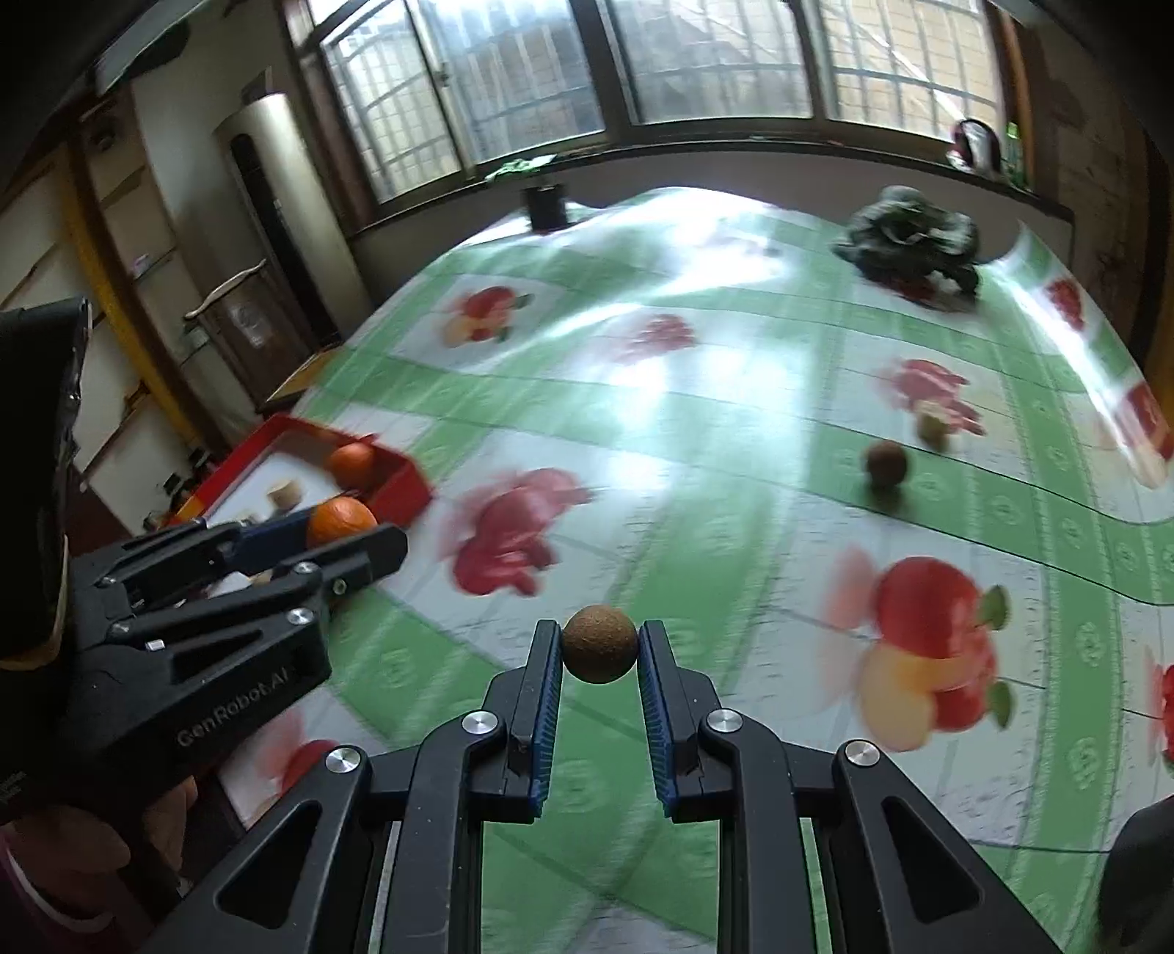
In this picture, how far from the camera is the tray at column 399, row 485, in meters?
Approximately 0.241 m.
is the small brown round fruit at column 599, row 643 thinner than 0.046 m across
yep
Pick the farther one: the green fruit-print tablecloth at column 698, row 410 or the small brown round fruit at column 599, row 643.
The farther one is the green fruit-print tablecloth.
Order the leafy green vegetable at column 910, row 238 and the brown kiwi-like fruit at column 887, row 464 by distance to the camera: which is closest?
the brown kiwi-like fruit
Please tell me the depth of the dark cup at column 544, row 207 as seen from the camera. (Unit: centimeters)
Maybe 47.2 cm.
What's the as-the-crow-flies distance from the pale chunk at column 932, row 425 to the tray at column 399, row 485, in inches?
Around 12.2 in, point to point.
